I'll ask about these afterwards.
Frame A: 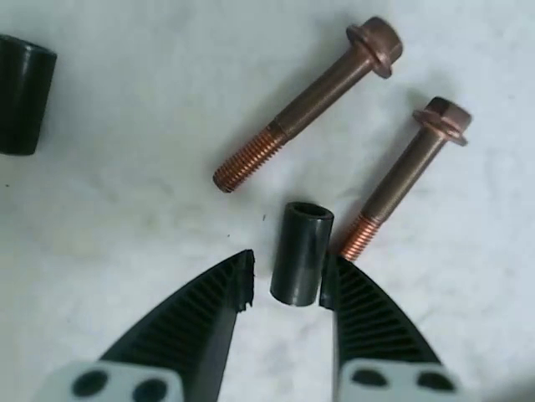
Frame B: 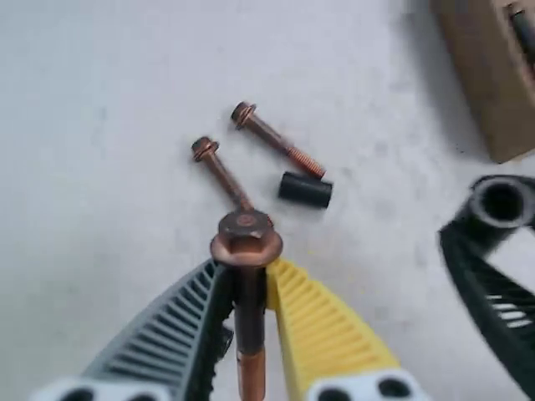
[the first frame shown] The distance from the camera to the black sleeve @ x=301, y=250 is thirteen centimetres.
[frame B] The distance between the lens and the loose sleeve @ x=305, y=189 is twenty-four centimetres.
